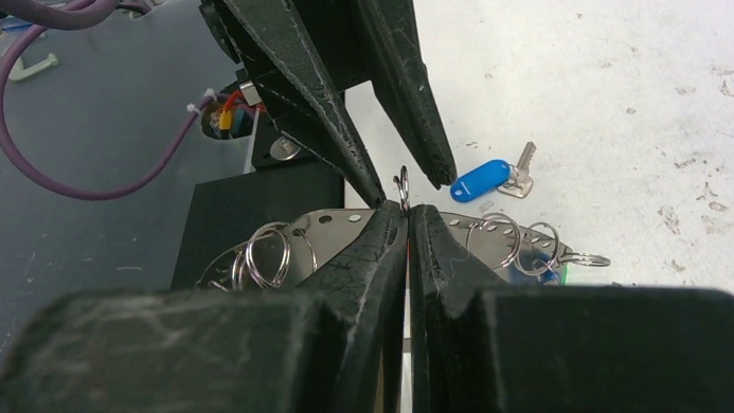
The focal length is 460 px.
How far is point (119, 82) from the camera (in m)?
0.548
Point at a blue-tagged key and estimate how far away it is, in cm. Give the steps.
Pixel: (490, 175)
Edges: (451, 195), (509, 166)
Size in pixels = √((509 - 451)² + (195 - 166)²) = 65 px
Actual size ≈ 4.9 cm
Depth = focal length × actual size / size in pixels = 460 × 4.9 / 65 = 34.7 cm
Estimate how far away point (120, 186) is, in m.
0.433
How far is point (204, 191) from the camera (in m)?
0.403
